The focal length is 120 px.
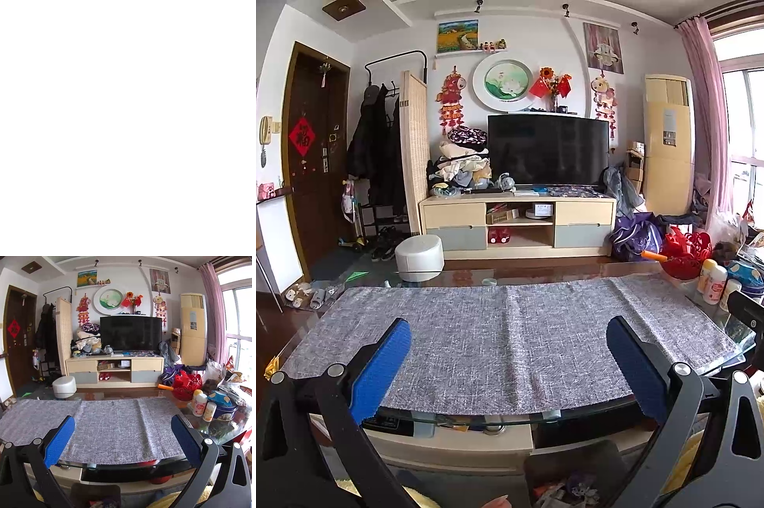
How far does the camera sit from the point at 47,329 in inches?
67.28

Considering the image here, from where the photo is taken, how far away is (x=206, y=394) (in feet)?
1.570

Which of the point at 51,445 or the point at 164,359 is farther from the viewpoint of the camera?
the point at 164,359

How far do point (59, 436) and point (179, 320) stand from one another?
251.5 centimetres

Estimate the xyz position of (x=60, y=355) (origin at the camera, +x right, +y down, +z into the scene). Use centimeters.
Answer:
(-96.0, -40.2, 153.4)

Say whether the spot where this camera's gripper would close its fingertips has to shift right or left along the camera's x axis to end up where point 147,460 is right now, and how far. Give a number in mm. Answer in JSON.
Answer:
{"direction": "right", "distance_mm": 68}

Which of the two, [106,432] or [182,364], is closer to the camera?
[106,432]

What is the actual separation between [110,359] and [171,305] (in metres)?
1.617

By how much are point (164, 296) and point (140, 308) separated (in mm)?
593

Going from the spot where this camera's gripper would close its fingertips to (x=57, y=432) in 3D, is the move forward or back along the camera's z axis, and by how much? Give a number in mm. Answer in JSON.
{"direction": "back", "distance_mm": 52}

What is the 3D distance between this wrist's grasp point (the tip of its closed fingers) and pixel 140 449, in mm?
280

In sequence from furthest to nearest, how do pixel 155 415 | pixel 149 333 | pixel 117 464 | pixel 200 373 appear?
pixel 149 333, pixel 200 373, pixel 155 415, pixel 117 464

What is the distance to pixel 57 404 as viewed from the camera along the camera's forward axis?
1.928 ft

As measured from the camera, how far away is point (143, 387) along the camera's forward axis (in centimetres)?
179.5

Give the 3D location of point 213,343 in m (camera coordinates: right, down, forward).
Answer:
(1.513, -0.665, 1.577)

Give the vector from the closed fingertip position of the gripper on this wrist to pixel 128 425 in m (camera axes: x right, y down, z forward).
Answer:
(0.015, 0.137, 0.325)

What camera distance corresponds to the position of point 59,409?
54.0 centimetres

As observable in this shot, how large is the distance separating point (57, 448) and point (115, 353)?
189.3 cm

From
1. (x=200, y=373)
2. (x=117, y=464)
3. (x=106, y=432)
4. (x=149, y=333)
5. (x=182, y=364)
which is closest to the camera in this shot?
(x=117, y=464)

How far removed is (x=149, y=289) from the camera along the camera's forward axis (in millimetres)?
1741

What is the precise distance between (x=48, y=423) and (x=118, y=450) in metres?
0.342

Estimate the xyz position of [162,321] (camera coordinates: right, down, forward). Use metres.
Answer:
(0.686, -1.144, 1.965)

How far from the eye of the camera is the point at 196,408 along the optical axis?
47.9 centimetres

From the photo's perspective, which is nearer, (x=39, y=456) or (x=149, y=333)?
(x=39, y=456)

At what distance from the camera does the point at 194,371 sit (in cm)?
160.6

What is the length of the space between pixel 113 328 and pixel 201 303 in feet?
5.246

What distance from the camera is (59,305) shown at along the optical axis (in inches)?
49.29
